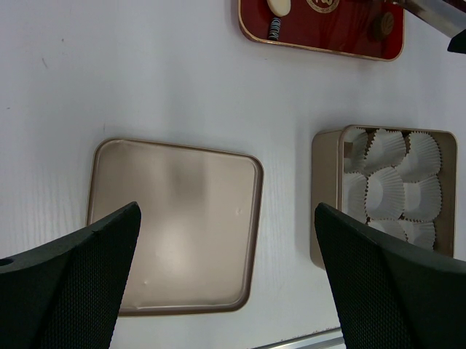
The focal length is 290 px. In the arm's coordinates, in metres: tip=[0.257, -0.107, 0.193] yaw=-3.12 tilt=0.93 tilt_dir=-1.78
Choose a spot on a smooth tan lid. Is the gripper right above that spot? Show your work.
Smooth tan lid: pixel (196, 195)
Going straight down, the gripper lands at: (180, 195)
Error right in the picture ≈ 0.018 m
Error up in the picture ≈ -0.001 m
Picture right, in the arm's axes = (cos(yaw), sin(yaw)) = (cos(-3.12), sin(-3.12)) = (-1.000, -0.022)
Picture up, in the arm's axes = (-sin(yaw), cos(yaw)) = (0.022, -1.000)
Move = error right * picture right + error up * picture up = 0.018 * (-1.000, -0.022) + (-0.001) * (0.022, -1.000) = (-0.018, 0.001) m
Target = tip + move = (0.257, -0.107) + (-0.018, 0.001) = (0.239, -0.106) m
Distance to move = sqrt((-0.018)^2 + 0.001^2) = 0.018 m
Lined up (within 0.02 m)? 0.018 < 0.02, so yes
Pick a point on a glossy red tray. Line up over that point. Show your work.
Glossy red tray: pixel (342, 30)
Going straight down, the gripper lands at: (180, 195)
Error right in the picture ≈ 0.211 m
Error up in the picture ≈ 0.216 m
Picture right, in the arm's axes = (cos(yaw), sin(yaw)) = (cos(-3.12), sin(-3.12)) = (-1.000, -0.022)
Picture up, in the arm's axes = (-sin(yaw), cos(yaw)) = (0.022, -1.000)
Move = error right * picture right + error up * picture up = 0.211 * (-1.000, -0.022) + 0.216 * (0.022, -1.000) = (-0.206, -0.221) m
Target = tip + move = (0.257, -0.107) + (-0.206, -0.221) = (0.051, -0.328) m
Distance to move = sqrt((-0.206)^2 + (-0.221)^2) = 0.302 m
Lined up before moving (within 0.02 m)? 0.302 >= 0.02, so no
